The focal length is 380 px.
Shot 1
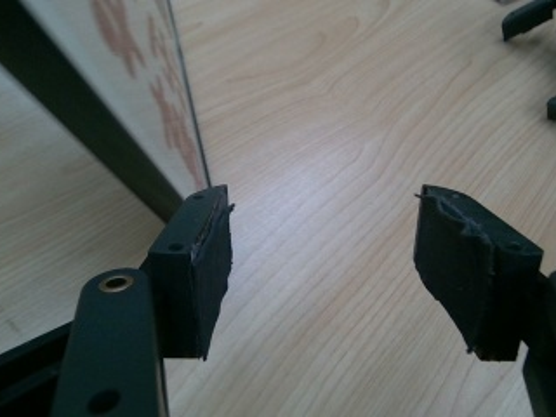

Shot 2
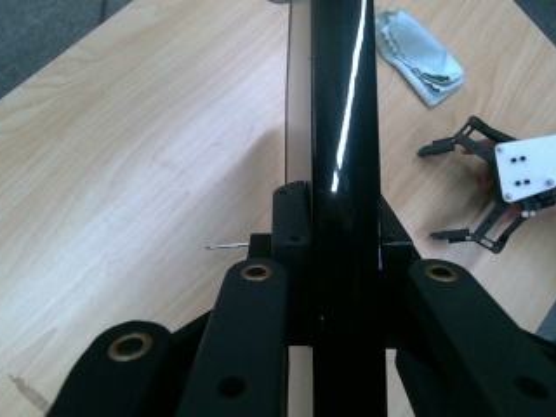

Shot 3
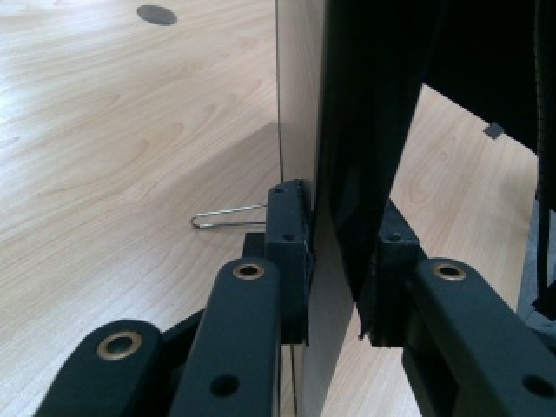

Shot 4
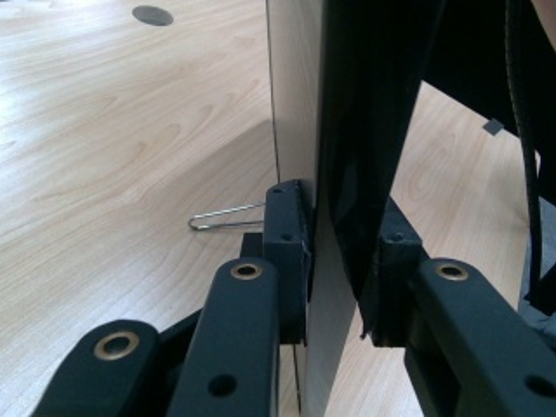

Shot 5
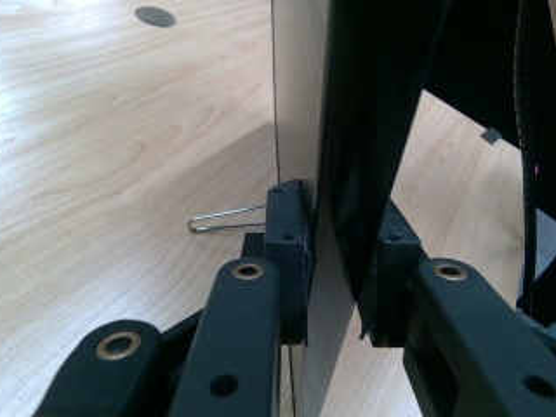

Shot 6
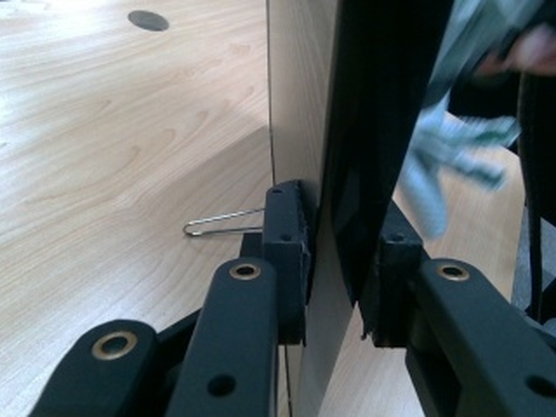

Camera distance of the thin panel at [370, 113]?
59 mm

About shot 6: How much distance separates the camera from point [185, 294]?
258 mm

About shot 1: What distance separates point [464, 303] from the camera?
79 mm

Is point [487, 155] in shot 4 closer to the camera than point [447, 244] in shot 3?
nope

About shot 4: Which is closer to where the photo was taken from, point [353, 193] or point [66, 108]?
point [353, 193]

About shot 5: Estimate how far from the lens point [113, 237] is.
268 mm

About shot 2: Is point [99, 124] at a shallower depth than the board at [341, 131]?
nope

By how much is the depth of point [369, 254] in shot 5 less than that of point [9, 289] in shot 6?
146 mm

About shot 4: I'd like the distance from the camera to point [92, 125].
330 mm

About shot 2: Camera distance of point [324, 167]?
80 mm

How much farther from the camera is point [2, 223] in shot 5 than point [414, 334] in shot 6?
174 mm

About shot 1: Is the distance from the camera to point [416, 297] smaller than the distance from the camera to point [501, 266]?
nope

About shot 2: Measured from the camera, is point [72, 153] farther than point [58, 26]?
nope

